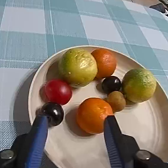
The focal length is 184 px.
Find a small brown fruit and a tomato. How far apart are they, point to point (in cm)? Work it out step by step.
Small brown fruit: pixel (116, 101), depth ≈ 21.9 cm
Tomato: pixel (58, 91), depth ≈ 20.0 cm
Offset in the image plane ≈ 7.0 cm
Depth offset = 21.9 - 20.0 = 1.9 cm
Total distance = √(offset in the image plane² + depth offset²) = √(7.0² + 1.9²) = 7.3 cm
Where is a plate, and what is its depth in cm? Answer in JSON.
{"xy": [159, 124], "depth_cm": 23.7}
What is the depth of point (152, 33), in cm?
41.5
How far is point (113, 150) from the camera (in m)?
0.091
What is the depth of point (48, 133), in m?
0.188
